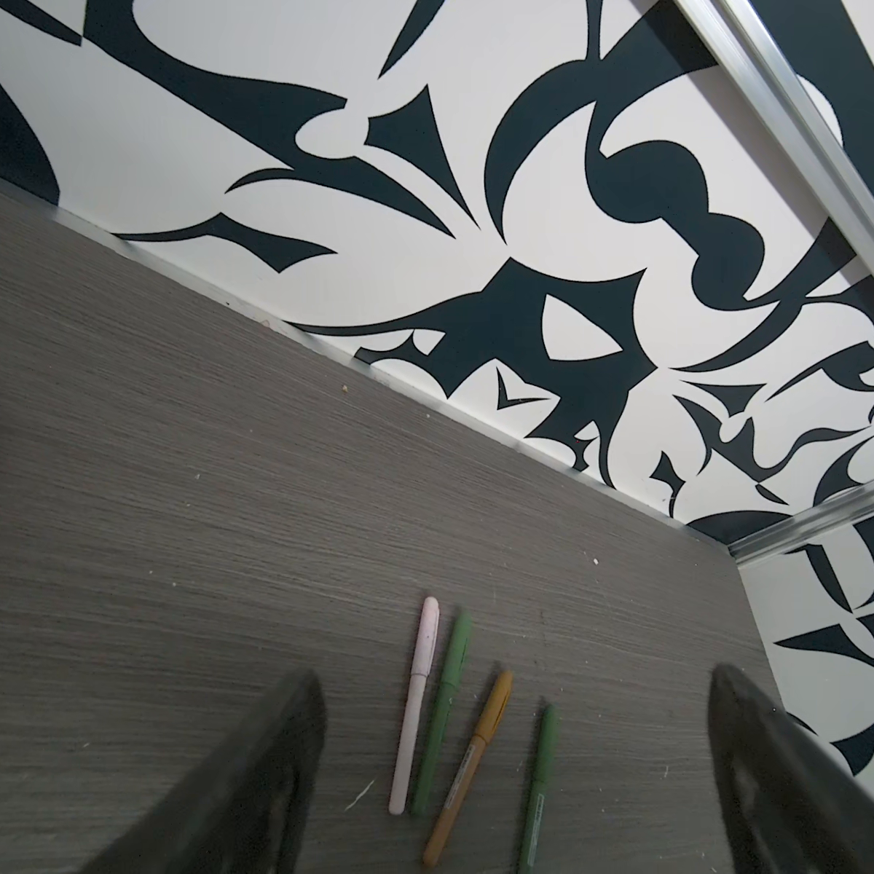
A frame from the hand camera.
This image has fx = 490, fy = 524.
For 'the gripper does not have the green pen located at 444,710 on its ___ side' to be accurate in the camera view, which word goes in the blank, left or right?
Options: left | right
right
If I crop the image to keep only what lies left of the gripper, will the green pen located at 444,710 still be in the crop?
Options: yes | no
yes
